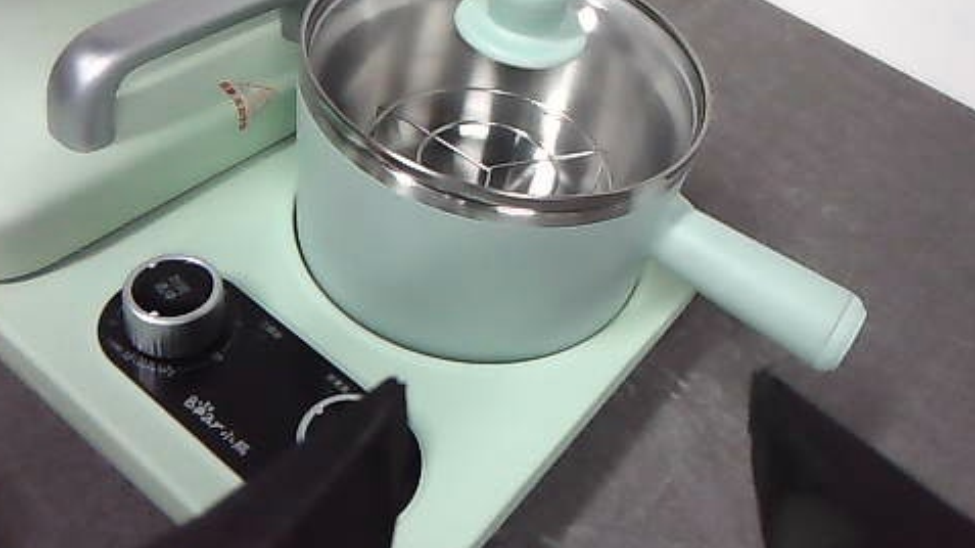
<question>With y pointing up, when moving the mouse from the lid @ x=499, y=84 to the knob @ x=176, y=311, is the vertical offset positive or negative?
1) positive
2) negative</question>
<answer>2)</answer>
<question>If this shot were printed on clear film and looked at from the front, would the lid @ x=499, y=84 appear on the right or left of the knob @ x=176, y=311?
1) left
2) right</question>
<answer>2)</answer>
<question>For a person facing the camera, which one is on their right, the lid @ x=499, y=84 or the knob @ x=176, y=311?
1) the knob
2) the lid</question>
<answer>1)</answer>
